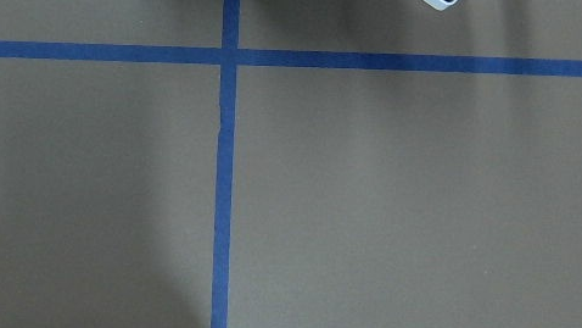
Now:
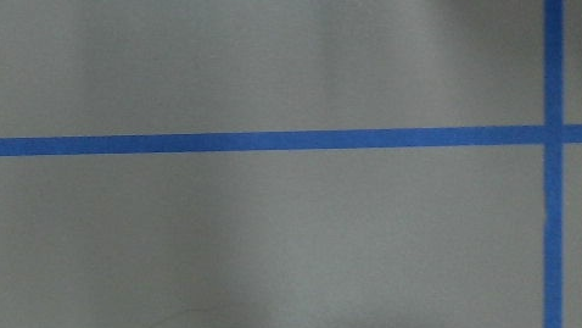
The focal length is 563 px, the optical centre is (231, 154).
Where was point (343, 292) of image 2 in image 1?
[45, 185]
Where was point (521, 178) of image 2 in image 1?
[201, 93]
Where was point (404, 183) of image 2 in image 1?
[102, 91]
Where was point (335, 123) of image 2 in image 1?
[44, 36]
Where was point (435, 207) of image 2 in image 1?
[127, 114]
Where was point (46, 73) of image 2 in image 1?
out of view
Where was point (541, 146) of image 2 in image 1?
[218, 66]
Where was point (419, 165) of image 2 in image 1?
[115, 76]
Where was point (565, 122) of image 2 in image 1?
[239, 47]
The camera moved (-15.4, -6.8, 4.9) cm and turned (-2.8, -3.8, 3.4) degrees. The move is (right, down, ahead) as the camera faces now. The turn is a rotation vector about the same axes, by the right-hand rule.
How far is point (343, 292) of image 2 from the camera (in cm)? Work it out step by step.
In image 1: (45, 185)
Lens distortion: small
Without the rotation = (45, 185) rotated by (2.8, 3.8, -3.4) degrees = (87, 167)
Shift in x = 87 − 343 = -256 px
Pixels from centre = 87 − 231 = -144 px
Depth = (focal length × move right − pixels from centre × move ahead) ÷ shift = (563 × (-15.4) − (-144) × 4.9) ÷ (-256) = (-8670.2 − (-705.6)) ÷ (-256) = -7964.6 ÷ (-256) = 31.1 cm
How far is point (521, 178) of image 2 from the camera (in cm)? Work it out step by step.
In image 1: (201, 93)
Lens distortion: small
Without the rotation = (201, 93) rotated by (2.8, 3.8, -3.4) degrees = (234, 66)
Shift in x = 234 − 521 = -287 px
Pixels from centre = 234 − 231 = 3 px
Depth = (focal length × move right − pixels from centre × move ahead) ÷ shift = (563 × (-15.4) − 3 × 4.9) ÷ (-287) = (-8670.2 − 14.7) ÷ (-287) = -8684.9 ÷ (-287) = 30.3 cm
